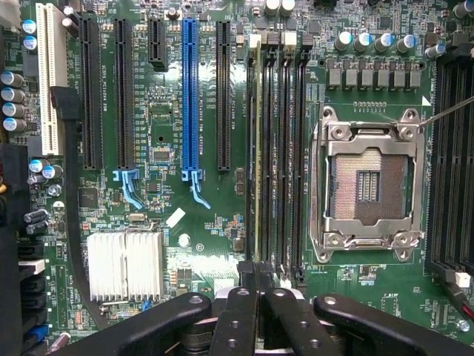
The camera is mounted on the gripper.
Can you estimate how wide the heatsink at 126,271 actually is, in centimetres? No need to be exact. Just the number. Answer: 4
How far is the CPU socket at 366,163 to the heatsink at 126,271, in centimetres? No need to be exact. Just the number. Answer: 17
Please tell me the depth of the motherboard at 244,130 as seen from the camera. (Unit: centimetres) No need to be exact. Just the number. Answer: 19
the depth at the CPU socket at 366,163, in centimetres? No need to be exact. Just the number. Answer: 19
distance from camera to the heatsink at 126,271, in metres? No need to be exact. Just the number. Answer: 0.18
